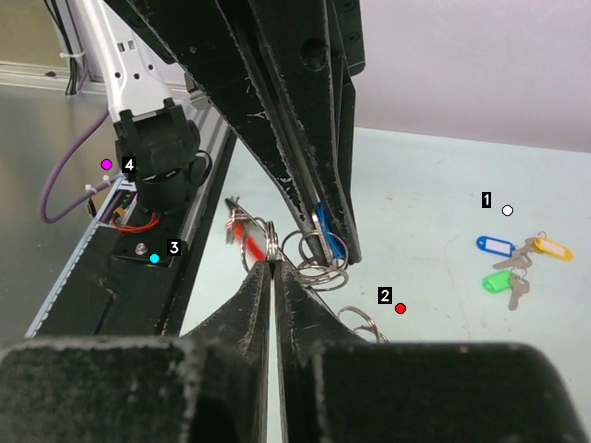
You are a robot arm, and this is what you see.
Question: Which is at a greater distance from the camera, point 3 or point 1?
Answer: point 1

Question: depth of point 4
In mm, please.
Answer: about 579 millimeters

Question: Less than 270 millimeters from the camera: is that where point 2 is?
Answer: no

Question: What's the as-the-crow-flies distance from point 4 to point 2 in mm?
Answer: about 458 millimeters

